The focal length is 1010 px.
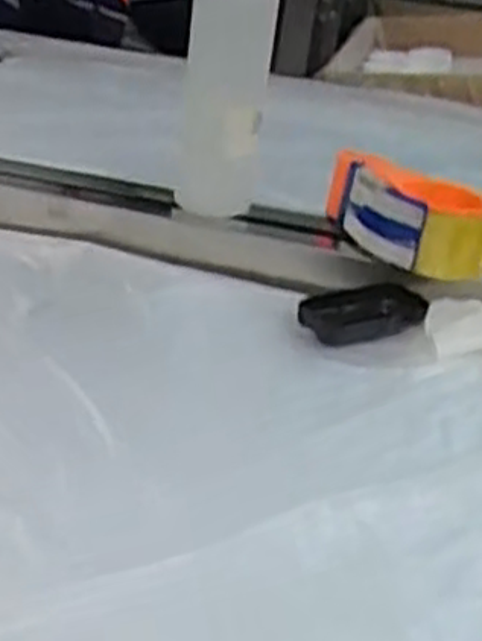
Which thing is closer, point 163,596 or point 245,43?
point 163,596

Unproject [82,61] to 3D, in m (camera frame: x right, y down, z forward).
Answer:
(-0.239, -0.389, 1.546)

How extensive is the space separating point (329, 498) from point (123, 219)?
41.6cm

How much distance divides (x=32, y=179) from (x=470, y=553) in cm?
56.7

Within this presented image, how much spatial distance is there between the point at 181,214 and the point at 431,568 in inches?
18.74

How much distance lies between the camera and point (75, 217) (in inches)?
37.35

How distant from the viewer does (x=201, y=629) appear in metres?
0.500

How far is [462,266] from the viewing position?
0.906m

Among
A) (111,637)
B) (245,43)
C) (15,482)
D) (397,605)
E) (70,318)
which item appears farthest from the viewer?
(245,43)

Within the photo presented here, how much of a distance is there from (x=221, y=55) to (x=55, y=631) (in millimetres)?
575

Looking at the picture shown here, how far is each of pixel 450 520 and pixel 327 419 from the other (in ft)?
0.419

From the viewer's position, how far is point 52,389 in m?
0.697

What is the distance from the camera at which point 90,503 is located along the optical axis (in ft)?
1.914

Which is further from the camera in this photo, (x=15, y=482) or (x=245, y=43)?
(x=245, y=43)

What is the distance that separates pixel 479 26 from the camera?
218.3 centimetres

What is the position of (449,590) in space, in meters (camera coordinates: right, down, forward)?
(0.116, 0.150, 0.563)

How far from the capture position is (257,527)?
0.583 metres

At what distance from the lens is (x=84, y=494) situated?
0.591m

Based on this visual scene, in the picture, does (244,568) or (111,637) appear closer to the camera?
(111,637)

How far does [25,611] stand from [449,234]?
53.7 centimetres

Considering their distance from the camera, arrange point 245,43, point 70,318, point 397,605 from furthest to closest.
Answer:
point 245,43, point 70,318, point 397,605

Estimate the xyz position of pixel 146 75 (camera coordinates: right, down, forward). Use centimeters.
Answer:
(-14.1, -36.1, 152.4)

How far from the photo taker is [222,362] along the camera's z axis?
2.521ft
